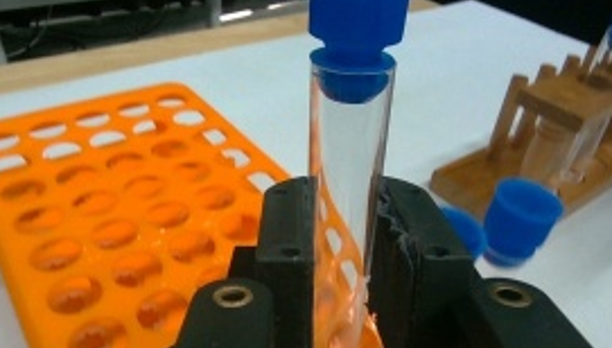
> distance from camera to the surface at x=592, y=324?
240 mm
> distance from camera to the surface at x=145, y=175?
223 mm
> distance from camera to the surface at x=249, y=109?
377 mm
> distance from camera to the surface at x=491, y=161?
320 mm
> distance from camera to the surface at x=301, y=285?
77 mm
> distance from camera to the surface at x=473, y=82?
455 mm
